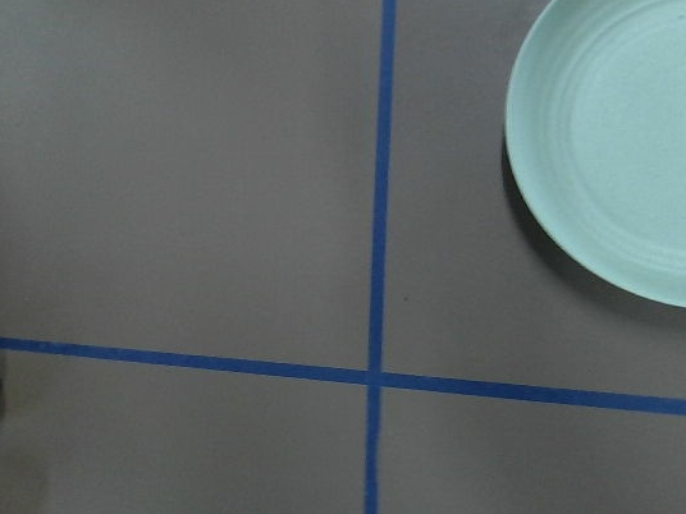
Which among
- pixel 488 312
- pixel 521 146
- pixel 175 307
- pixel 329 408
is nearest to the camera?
pixel 521 146

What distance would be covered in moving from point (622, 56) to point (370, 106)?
0.541 ft

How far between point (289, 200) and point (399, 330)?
0.406 ft

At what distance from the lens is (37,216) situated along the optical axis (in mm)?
497

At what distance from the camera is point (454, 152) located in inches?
15.72

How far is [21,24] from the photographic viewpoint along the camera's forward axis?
50.8 cm

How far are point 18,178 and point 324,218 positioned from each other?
0.274m

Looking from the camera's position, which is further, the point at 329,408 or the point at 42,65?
the point at 42,65

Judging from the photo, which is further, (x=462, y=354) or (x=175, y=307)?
(x=175, y=307)

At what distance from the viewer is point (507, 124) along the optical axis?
36.4cm

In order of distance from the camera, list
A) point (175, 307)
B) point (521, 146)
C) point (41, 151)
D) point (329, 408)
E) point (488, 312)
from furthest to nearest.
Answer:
1. point (41, 151)
2. point (175, 307)
3. point (329, 408)
4. point (488, 312)
5. point (521, 146)

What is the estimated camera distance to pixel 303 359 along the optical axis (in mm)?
426

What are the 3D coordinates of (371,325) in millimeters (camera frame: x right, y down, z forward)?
(20, 48, 412)

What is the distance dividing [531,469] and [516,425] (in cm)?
3.0

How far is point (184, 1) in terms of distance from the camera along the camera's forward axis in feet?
1.517

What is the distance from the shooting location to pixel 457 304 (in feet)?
1.298

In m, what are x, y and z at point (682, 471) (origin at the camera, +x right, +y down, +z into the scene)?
(0.208, 0.132, 0.354)

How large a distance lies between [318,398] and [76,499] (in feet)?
0.740

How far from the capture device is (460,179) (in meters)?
0.398

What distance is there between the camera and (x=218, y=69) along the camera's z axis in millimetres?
452

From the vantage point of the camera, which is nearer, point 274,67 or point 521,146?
point 521,146

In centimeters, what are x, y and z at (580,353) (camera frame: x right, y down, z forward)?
(15.2, 6.2, 37.2)

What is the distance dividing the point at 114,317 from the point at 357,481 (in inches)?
8.98
